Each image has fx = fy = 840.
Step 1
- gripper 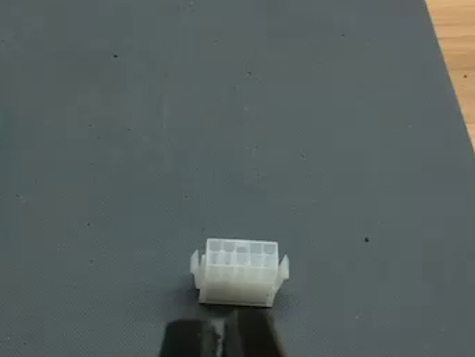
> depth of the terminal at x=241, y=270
~0.26 m.
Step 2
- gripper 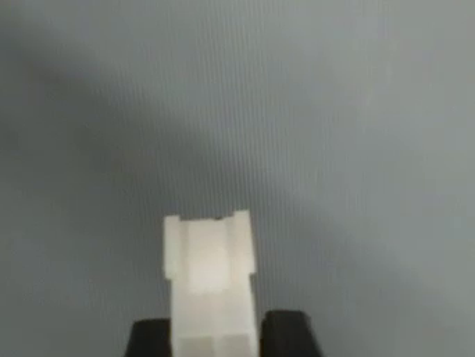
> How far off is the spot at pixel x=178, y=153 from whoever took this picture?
~0.18 m.
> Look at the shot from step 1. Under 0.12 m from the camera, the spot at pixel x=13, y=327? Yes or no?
No.
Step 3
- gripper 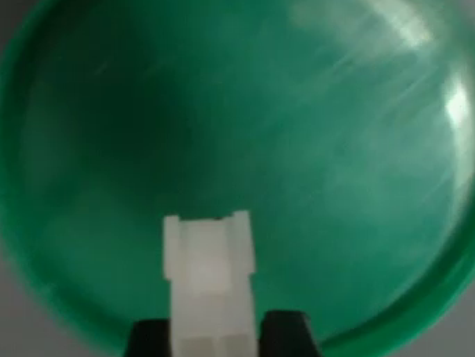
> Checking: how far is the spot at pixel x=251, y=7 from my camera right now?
~0.12 m.
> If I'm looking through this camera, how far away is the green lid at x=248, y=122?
~0.13 m.
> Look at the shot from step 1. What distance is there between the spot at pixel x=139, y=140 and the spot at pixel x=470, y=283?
~0.12 m.
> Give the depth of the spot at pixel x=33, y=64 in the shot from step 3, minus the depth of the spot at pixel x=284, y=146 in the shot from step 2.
-0.06 m.
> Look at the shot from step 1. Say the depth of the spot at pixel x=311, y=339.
~0.27 m.
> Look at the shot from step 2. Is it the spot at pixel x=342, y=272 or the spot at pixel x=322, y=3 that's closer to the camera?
The spot at pixel x=322, y=3.
